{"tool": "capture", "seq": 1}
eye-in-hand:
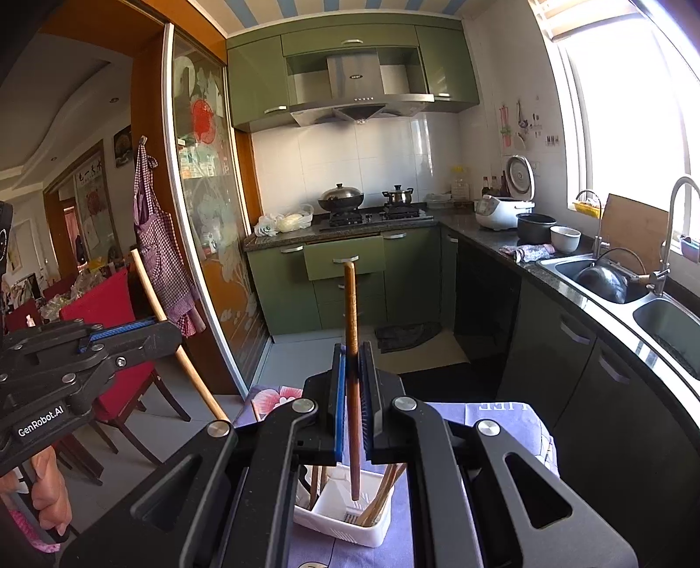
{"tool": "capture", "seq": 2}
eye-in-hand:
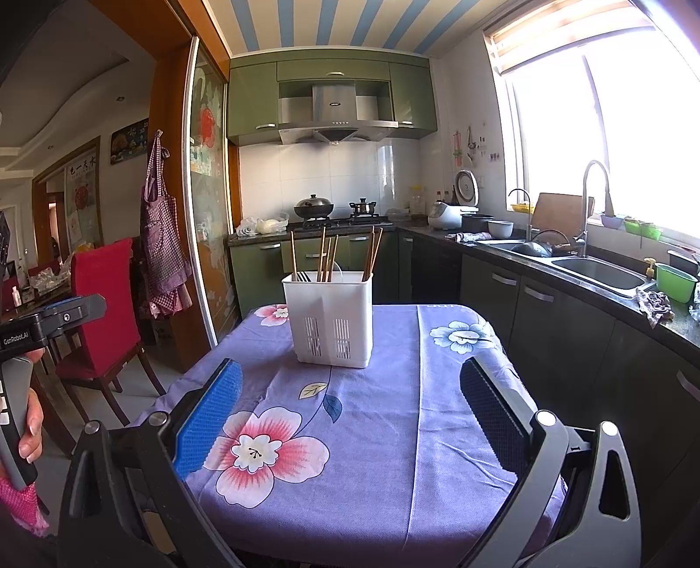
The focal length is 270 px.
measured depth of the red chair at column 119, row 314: 1.0 meters
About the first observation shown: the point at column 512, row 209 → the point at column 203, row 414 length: 2.1 meters
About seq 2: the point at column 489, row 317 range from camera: 1.0 meters
